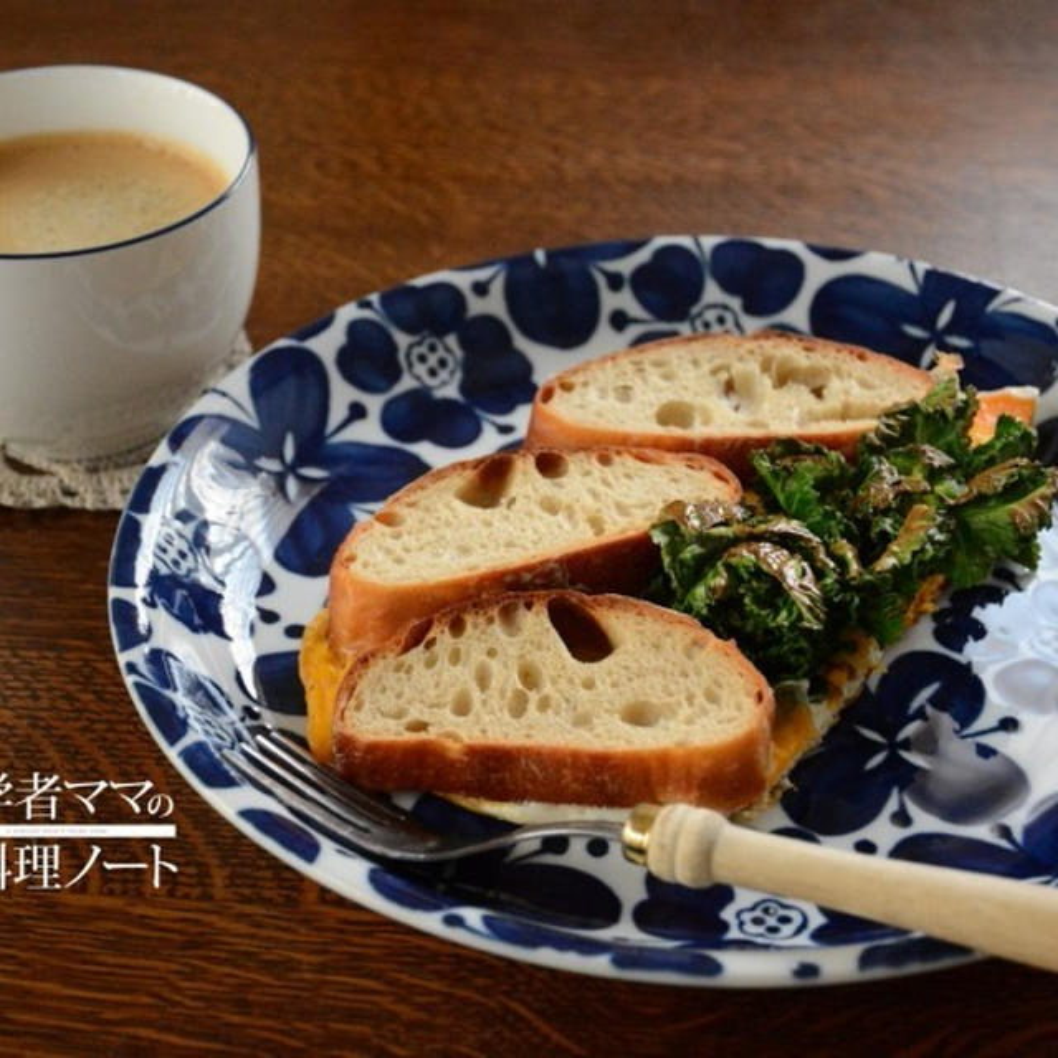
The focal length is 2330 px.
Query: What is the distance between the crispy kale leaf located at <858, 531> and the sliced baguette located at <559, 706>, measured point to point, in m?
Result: Around 0.094m.
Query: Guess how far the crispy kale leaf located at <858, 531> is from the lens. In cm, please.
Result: I'd say 57.3cm.
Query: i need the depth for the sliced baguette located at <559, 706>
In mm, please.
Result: 531mm.
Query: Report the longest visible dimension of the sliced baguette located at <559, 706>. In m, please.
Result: close to 0.099m
